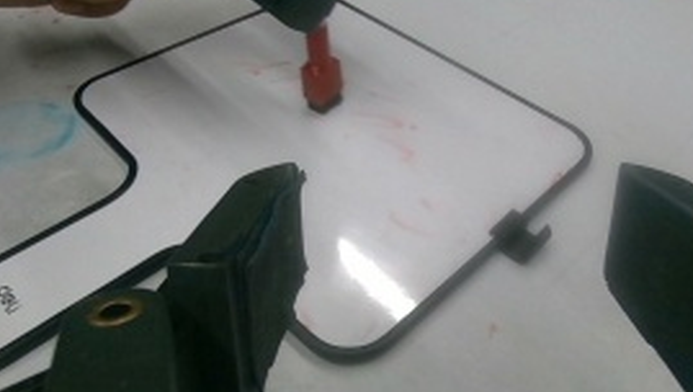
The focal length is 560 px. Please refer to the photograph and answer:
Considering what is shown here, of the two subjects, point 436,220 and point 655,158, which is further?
point 655,158

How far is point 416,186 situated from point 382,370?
0.080 metres

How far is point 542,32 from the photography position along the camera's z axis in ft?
1.053

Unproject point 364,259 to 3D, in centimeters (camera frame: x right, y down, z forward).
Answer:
(0.7, 2.3, 20.8)

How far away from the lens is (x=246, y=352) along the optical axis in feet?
0.249

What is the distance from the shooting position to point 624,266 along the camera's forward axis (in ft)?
0.296

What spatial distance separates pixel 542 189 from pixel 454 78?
0.277ft

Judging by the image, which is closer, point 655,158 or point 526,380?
point 526,380

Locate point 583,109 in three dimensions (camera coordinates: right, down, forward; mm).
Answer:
(120, -44, 270)

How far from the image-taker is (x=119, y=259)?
0.213m

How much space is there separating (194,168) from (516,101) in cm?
15.4

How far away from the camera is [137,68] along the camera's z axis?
295 millimetres

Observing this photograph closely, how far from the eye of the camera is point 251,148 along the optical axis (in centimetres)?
25.2

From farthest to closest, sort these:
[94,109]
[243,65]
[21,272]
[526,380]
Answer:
[243,65], [94,109], [21,272], [526,380]

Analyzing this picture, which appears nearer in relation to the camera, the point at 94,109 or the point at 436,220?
the point at 436,220

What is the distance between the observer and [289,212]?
0.094 m

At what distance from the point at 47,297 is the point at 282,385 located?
0.088 m

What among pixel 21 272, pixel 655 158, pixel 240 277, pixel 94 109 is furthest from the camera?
pixel 94 109

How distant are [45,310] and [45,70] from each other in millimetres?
152

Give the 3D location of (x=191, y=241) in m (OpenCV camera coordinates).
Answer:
(-0.020, 0.006, 0.078)

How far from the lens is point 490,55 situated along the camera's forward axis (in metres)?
0.305

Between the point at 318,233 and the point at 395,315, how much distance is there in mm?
46

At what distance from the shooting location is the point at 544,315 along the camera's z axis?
0.629ft
